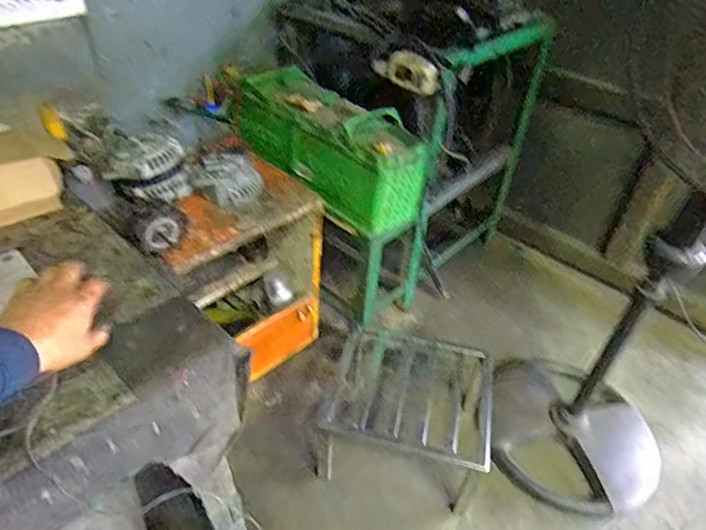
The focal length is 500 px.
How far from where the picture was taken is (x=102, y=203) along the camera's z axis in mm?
1032

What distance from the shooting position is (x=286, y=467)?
1.121 meters

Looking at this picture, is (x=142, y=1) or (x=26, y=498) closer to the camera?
(x=26, y=498)

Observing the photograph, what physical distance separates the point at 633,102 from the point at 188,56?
4.484 feet

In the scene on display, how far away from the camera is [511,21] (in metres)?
1.193

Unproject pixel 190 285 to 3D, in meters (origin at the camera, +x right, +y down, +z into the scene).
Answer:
(-0.417, 0.054, 1.288)

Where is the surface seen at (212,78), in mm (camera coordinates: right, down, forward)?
(-355, -472, 1269)

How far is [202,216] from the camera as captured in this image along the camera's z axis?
42.22 inches

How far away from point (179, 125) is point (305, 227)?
0.395 m

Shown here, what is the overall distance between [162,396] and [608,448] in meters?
1.019

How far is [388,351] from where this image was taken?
1319 mm

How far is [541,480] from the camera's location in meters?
1.139

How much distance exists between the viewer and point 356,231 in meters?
1.153

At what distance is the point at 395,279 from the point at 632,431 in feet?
2.292

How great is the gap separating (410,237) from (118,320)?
826mm

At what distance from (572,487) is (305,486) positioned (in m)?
0.601

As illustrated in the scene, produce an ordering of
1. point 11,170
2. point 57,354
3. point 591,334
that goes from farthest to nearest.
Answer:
1. point 591,334
2. point 11,170
3. point 57,354

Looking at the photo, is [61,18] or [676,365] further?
[676,365]

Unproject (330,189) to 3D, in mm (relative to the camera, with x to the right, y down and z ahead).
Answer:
(-56, -187, 1242)

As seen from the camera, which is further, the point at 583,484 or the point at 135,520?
the point at 583,484

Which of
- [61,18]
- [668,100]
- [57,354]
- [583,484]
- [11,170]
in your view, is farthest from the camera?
[668,100]

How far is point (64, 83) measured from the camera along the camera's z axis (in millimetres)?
1079

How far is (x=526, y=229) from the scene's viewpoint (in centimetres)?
186.7
